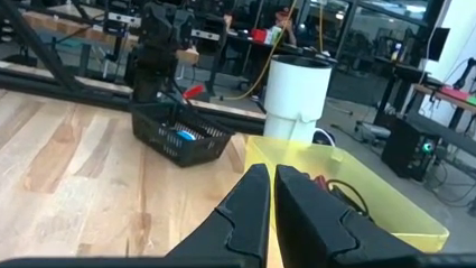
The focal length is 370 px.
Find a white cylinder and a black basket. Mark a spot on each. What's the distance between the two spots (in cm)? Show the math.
White cylinder: pixel (298, 79), depth ≈ 59.2 cm
Black basket: pixel (167, 144), depth ≈ 56.2 cm
Gap across the image ≈ 23.0 cm
Depth gap = 59.2 − 56.2 = 3.0 cm
Straight-line distance = √(gap across the image² + depth gap²) = √(23.0² + 3.0²) = 23.2 cm
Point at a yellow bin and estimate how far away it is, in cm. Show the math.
Pixel: (400, 218)
Edge pixels: (248, 142), (445, 227)
Size in pixels = √((445 − 248)² + (227 − 142)²) = 215 px
Physical size ≈ 28.1 cm
Depth = focal length × physical size ÷ size in pixels = 370 × 28.1 ÷ 215 = 48.4 cm
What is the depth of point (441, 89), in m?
3.403
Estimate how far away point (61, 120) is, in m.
0.606
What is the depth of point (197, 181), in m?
0.532
